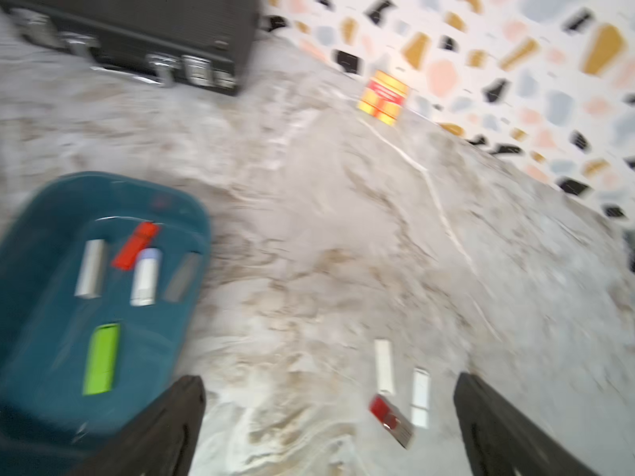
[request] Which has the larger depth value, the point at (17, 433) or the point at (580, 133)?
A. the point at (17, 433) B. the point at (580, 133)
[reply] B.
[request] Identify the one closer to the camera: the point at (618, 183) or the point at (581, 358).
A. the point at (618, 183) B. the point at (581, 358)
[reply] B.
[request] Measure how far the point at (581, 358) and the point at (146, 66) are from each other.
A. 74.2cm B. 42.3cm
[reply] A.
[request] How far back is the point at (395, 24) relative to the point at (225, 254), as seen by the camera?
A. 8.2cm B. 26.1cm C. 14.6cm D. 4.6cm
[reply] A.
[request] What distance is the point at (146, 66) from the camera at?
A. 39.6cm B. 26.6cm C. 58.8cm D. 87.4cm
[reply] A.
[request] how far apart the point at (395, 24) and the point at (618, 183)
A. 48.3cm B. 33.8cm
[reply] A.
